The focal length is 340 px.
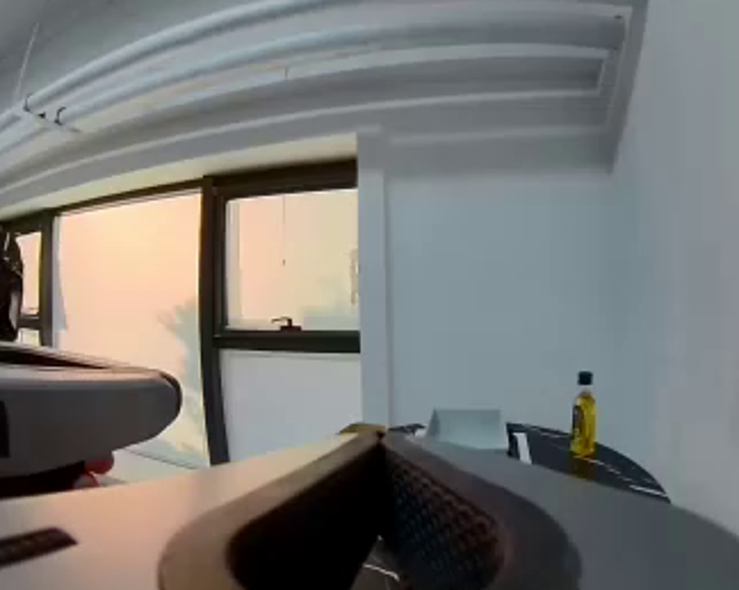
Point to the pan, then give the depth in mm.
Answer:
[468,429], 755 mm

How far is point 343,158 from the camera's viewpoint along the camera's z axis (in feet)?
5.45

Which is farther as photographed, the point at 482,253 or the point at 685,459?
the point at 482,253

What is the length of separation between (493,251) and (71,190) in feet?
8.38

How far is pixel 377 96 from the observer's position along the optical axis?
138.4 centimetres

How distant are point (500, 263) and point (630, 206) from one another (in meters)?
0.55

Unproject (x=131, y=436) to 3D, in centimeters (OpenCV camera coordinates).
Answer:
(-9.5, 5.7, 11.9)

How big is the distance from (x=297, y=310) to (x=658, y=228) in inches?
63.41

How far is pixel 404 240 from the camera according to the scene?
1.36 metres

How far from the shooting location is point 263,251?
6.013 ft

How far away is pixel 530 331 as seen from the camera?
1.25 m

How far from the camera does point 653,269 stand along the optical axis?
3.063 feet

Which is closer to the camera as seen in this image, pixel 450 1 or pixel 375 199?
pixel 450 1

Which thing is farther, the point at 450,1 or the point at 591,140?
the point at 591,140

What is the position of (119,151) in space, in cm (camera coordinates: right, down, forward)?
(-146.8, -81.0, 168.4)

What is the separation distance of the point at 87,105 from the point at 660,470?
111.58 inches

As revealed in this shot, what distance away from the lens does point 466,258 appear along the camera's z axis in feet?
4.30

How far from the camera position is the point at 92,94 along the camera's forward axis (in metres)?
1.27
